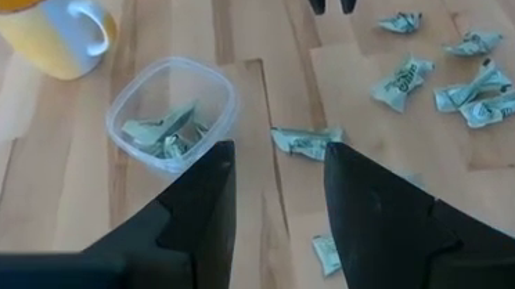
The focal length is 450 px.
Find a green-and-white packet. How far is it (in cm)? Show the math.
Position in the image: (453, 94)
Edges: (435, 103), (500, 71)
Span in pixels = sqrt((500 - 435)**2 + (103 - 71)**2) = 72 px
Real span ~ 5.4 cm
Distance = focal length * real span / span in pixels = 450 * 5.4 / 72 = 33.8 cm
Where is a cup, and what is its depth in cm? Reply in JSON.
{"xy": [57, 25], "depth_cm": 37.3}
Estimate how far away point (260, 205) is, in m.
0.32
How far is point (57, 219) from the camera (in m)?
0.34
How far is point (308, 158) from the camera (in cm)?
34.0
